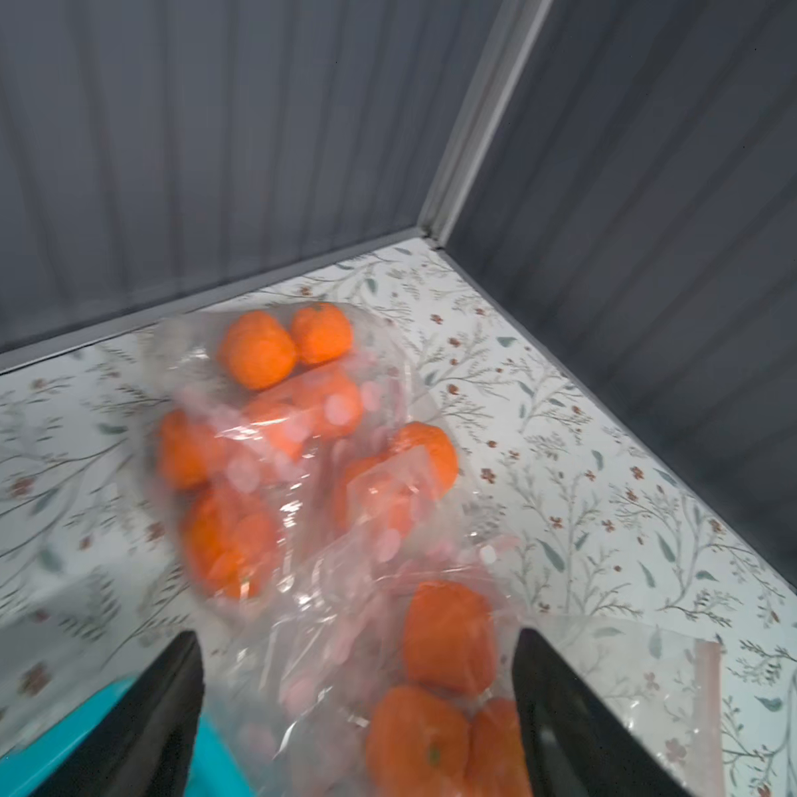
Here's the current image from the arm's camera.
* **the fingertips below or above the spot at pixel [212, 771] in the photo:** above
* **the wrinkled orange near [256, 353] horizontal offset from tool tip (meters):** left: 0.087
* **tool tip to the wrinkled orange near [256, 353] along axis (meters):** 0.304
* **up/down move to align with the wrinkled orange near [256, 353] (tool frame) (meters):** down: 0.057
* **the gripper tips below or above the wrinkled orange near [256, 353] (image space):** below
